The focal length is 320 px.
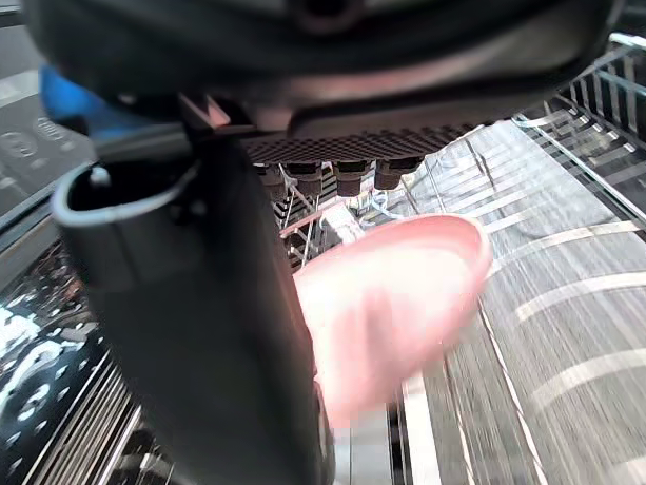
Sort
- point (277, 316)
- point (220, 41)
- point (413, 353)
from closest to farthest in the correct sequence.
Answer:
point (220, 41), point (277, 316), point (413, 353)

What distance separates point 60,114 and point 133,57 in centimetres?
1.7

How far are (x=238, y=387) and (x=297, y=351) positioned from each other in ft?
0.048

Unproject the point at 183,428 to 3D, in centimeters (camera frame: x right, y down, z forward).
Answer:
(-2.7, 3.6, 6.1)

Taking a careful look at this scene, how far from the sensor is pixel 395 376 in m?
0.145

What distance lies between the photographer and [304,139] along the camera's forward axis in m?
0.066

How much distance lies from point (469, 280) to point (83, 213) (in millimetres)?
167

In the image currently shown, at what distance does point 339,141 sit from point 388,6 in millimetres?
32

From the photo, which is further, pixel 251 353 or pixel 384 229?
pixel 384 229

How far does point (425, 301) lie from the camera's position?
0.179m

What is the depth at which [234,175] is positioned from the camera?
2.11 inches

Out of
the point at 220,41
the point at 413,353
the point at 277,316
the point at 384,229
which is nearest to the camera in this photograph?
the point at 220,41

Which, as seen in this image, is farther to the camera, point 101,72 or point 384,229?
point 384,229

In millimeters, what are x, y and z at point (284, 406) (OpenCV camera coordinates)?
(-8, 34, 66)

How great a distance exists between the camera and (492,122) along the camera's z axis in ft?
0.200

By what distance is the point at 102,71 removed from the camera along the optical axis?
44mm

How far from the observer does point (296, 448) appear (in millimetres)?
71

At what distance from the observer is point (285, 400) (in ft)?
0.217

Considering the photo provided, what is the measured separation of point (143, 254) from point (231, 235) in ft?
0.041

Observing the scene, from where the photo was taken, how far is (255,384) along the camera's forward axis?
61mm

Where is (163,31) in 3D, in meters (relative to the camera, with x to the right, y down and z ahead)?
(-0.020, -0.026, 0.040)

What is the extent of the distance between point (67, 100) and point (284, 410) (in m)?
0.066

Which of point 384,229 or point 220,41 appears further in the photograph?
point 384,229
